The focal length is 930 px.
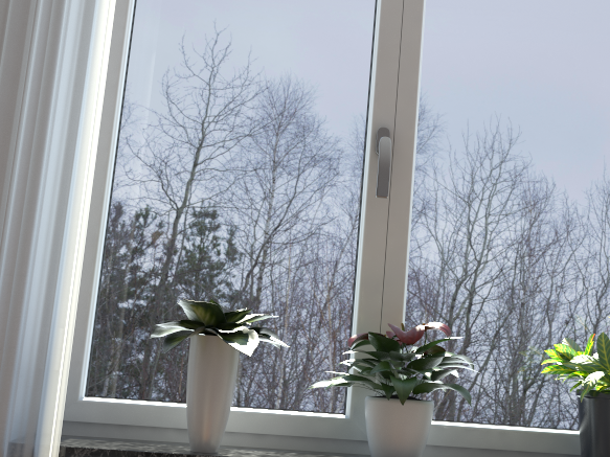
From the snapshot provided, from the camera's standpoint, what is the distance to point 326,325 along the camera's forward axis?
2.22m

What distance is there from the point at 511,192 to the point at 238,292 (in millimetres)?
718

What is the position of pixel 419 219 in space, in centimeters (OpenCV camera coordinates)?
(28, -2, 227)

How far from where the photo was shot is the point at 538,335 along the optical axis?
224 centimetres

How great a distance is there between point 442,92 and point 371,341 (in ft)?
2.27

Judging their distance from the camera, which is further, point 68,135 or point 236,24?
point 236,24

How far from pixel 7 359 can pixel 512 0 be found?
1.49m

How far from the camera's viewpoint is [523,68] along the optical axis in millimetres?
2340

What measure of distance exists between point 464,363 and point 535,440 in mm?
243

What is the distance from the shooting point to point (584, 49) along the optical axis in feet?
7.73

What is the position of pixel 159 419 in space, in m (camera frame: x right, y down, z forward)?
(-0.33, 0.43, 2.14)

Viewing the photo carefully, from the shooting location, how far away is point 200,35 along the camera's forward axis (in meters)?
2.32

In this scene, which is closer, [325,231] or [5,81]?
[5,81]

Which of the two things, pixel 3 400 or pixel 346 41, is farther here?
pixel 346 41

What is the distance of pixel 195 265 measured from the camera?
87.9 inches

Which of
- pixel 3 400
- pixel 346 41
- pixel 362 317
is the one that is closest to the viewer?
pixel 3 400

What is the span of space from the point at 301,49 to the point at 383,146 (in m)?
0.35

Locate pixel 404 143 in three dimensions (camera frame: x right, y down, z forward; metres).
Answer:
(0.24, -0.21, 2.26)

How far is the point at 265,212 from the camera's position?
89.0 inches

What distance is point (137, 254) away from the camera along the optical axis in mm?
2233

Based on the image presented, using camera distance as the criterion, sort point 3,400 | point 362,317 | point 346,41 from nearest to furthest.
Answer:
point 3,400, point 362,317, point 346,41

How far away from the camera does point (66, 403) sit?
214 centimetres

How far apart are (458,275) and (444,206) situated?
0.57ft
